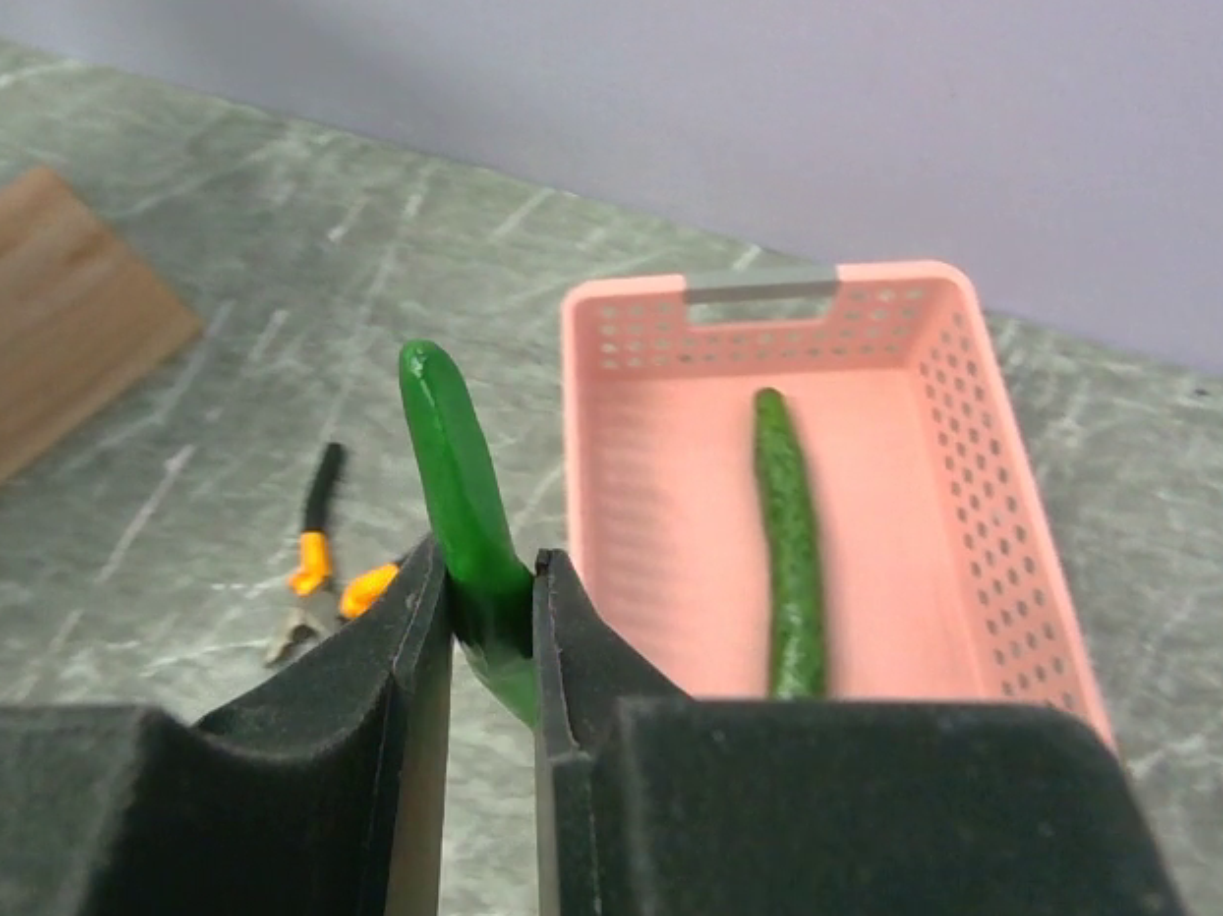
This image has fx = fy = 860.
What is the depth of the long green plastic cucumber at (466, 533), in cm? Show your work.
Actual span: about 1.0 cm
Endpoints: (436, 540), (507, 524)
Span in pixels = sqrt((507 - 436)^2 + (540 - 524)^2) = 73 px
Distance from the camera = focal length * actual span / span in pixels = 860 * 1.0 / 73 = 11.8 cm
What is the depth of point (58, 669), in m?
0.472
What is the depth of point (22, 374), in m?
0.556
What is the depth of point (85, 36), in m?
0.699
